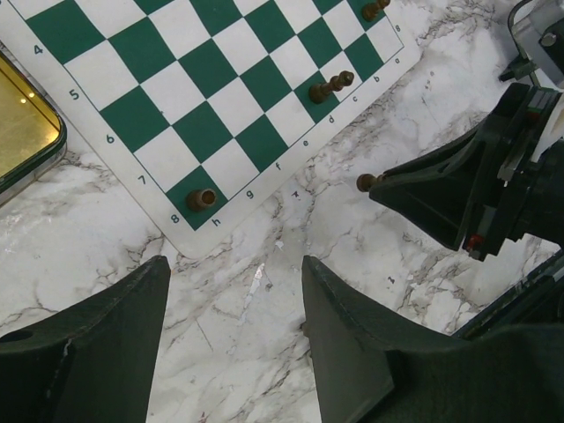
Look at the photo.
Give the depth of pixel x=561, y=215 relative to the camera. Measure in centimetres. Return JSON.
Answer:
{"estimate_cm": 22.3}
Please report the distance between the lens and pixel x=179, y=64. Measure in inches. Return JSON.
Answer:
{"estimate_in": 11.5}
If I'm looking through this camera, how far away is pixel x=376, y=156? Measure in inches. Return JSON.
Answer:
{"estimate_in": 15.3}
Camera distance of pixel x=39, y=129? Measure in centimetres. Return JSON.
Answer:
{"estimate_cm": 24.1}
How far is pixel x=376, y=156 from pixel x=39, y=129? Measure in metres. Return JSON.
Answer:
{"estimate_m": 0.294}
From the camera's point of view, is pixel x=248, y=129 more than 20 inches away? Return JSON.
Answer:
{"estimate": false}
